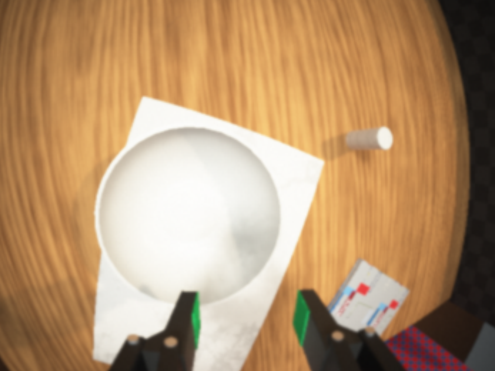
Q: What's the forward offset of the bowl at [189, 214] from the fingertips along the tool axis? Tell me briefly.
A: About 13.8 centimetres.
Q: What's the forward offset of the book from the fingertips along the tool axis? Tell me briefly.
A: About 17.5 centimetres.
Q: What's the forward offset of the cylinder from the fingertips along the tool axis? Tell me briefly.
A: About 13.4 centimetres.
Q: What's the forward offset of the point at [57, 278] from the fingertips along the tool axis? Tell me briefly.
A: About 10.8 centimetres.
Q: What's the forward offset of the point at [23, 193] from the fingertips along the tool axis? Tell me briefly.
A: About 10.6 centimetres.
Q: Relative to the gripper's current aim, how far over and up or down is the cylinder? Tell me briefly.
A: Approximately 14.5 centimetres to the right and 10.2 centimetres up.
